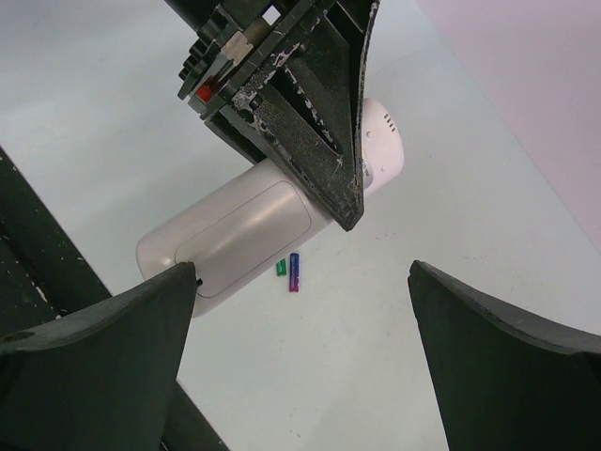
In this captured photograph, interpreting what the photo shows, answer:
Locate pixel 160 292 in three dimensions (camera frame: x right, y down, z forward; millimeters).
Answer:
(-45, 20, 113)

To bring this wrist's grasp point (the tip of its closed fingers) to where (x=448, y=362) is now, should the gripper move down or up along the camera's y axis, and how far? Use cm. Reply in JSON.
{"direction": "down", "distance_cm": 2.3}

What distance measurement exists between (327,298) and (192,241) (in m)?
0.286

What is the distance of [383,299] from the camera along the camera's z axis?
1.472 ft

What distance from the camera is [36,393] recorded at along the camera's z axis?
0.061m

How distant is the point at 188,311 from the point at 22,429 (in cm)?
7.6

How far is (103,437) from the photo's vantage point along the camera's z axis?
0.084m

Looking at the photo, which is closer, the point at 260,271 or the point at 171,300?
the point at 171,300

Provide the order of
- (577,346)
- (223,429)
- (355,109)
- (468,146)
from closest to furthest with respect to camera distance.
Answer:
(577,346), (355,109), (223,429), (468,146)

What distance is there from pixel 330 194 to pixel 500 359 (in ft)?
0.335

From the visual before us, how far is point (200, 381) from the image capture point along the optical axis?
339 millimetres

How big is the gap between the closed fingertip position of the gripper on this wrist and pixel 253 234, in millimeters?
27

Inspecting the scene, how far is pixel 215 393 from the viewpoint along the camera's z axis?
13.40 inches

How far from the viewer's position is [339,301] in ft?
1.387

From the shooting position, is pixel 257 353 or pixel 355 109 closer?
pixel 355 109

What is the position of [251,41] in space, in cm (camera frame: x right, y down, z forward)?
(-1.9, -6.6, 12.9)

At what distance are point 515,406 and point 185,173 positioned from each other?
370 mm

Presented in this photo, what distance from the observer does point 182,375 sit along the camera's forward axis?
334 millimetres

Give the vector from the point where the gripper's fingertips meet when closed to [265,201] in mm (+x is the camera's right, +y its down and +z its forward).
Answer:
(-16, -28, 12)

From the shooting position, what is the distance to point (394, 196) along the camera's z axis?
508 millimetres

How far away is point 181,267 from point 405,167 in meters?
0.454

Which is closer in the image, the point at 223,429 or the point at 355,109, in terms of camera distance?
the point at 355,109

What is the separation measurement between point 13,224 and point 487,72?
73.6 cm

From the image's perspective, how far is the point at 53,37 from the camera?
0.374 metres

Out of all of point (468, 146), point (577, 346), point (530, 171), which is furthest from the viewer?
point (530, 171)

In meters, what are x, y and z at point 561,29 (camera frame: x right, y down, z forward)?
(0.396, -0.306, 0.562)

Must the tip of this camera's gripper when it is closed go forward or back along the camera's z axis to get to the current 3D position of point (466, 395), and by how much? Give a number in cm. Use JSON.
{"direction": "back", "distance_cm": 5.2}
